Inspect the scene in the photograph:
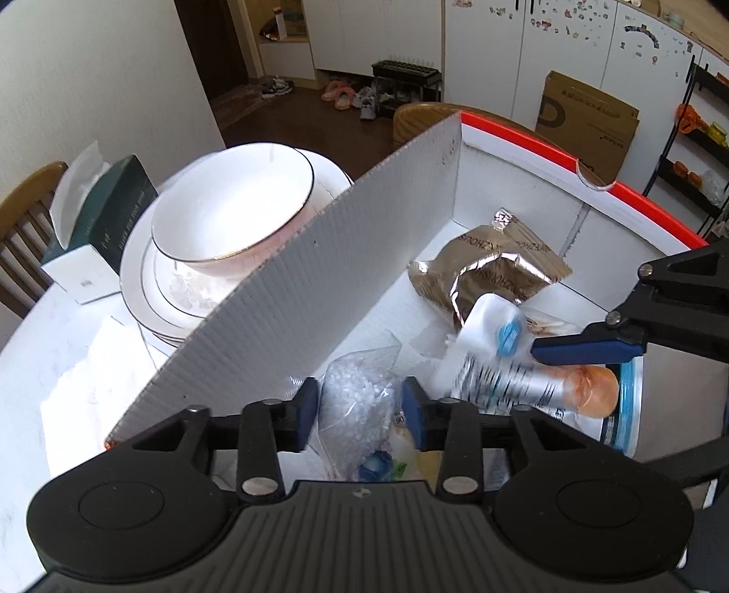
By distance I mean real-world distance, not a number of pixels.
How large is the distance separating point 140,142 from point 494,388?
1.132 m

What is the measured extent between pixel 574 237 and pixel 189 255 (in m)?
0.266

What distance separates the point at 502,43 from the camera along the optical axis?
1153 mm

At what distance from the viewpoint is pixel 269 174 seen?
23.2 cm

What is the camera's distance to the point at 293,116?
6.493ft

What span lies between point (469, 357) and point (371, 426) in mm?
62

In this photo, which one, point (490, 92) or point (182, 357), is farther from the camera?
point (490, 92)

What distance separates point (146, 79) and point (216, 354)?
1.056 m

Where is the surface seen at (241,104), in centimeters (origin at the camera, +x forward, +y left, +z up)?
(216.4, 90.5, 151.0)

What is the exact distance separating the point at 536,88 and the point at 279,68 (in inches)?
77.78

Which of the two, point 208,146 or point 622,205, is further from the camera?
point 208,146

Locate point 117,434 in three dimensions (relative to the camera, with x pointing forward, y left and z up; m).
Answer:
(0.106, 0.100, -0.053)

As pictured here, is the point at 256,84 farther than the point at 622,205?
Yes

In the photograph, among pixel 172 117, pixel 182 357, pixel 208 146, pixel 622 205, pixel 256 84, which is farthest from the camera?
pixel 256 84

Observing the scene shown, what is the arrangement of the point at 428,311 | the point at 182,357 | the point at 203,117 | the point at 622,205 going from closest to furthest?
the point at 182,357 → the point at 622,205 → the point at 428,311 → the point at 203,117

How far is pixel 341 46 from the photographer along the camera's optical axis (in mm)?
1727

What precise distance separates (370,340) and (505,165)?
0.513 feet

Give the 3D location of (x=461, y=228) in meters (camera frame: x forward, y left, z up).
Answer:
(0.286, -0.088, 0.066)

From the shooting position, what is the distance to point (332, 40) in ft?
5.653

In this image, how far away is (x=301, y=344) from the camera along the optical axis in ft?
0.640

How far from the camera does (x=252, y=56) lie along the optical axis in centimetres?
217.7

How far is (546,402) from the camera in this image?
146 mm

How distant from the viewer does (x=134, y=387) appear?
0.230m
